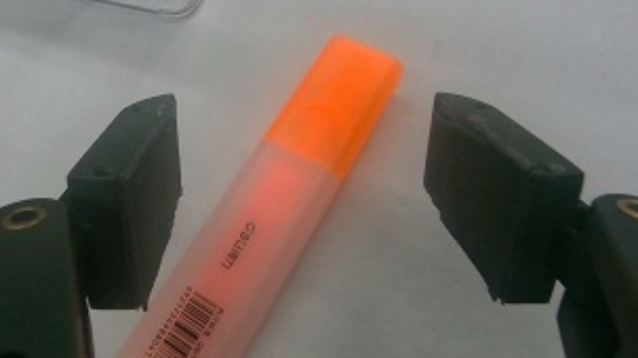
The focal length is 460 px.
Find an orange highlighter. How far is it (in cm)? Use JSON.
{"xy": [188, 340], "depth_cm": 10.0}
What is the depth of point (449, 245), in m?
0.120
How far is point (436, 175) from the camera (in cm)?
9.7
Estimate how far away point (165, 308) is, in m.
0.105
